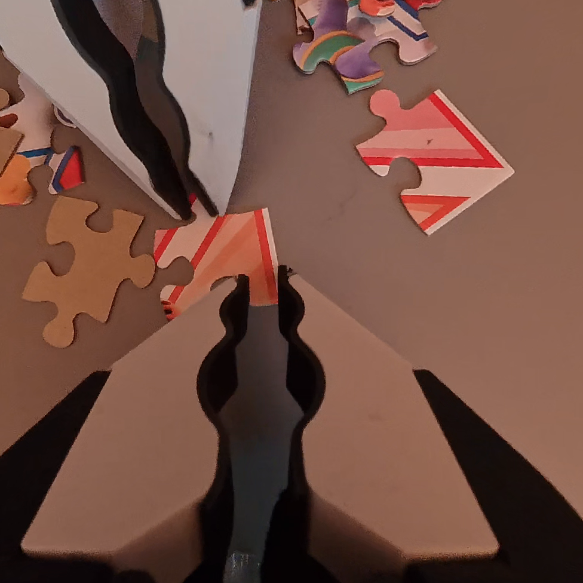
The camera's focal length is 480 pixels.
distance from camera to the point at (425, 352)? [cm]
Looks like 14.8 cm.
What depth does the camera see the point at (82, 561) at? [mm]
It's roughly 58 mm from the lens.
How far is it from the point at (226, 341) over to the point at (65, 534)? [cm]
Straight line: 4.9 cm.
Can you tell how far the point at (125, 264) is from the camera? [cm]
Approximately 16.1 cm.
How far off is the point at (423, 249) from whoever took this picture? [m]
Depth: 0.156 m.
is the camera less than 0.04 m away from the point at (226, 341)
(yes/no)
no
